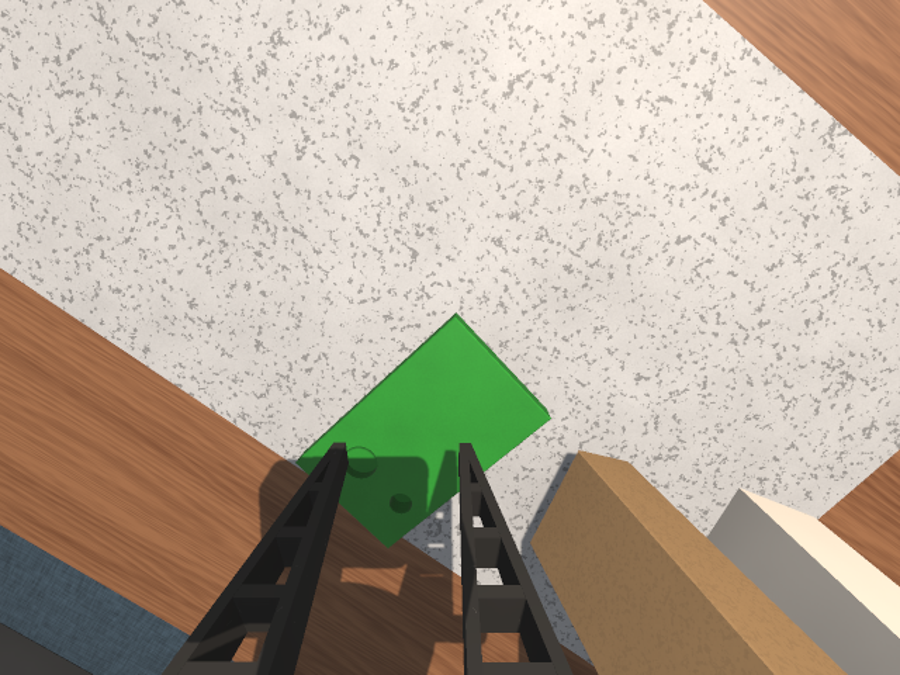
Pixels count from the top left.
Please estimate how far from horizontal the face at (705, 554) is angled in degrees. around 90 deg
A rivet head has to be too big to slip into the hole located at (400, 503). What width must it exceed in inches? around 0.4 in
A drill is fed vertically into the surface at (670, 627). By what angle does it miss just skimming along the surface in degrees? around 18 deg
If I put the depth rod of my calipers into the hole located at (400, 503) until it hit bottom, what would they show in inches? around 0.3 in
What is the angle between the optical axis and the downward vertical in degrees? around 14 deg
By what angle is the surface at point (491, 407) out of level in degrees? around 0 deg
